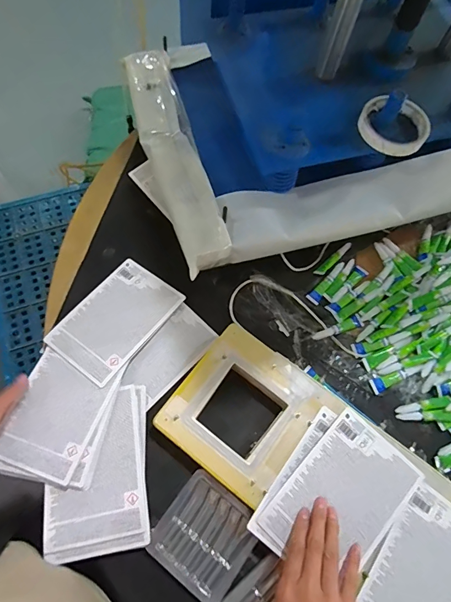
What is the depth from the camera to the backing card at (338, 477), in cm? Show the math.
Edges: (372, 428), (278, 549)
Actual size parallel to the image plane ≈ 17.4 cm
Apparent size = sqrt((372 - 278)^2 + (549 - 428)^2) = 153 px
Focal length ≈ 390 px
Depth = focal length * actual size / apparent size = 390 * 17.4 / 153 = 44.4 cm
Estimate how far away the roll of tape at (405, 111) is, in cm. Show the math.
Edges: (357, 126), (431, 126)
Actual size parallel to the image plane ≈ 9.8 cm
Apparent size = 431 - 357 = 74 px
Depth = focal length * actual size / apparent size = 390 * 9.8 / 74 = 51.6 cm
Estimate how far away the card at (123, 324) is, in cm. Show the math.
Edges: (157, 277), (71, 364)
Actual size parallel to the image plane ≈ 17.2 cm
Apparent size = sqrt((157 - 71)^2 + (364 - 277)^2) = 122 px
Depth = focal length * actual size / apparent size = 390 * 17.2 / 122 = 55.0 cm
